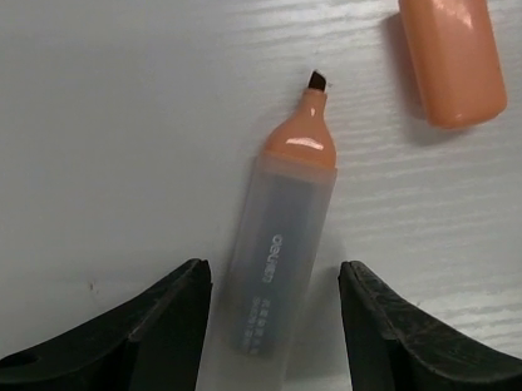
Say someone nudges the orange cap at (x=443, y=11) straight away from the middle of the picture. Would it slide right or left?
Right.
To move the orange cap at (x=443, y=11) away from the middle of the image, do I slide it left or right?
Right.
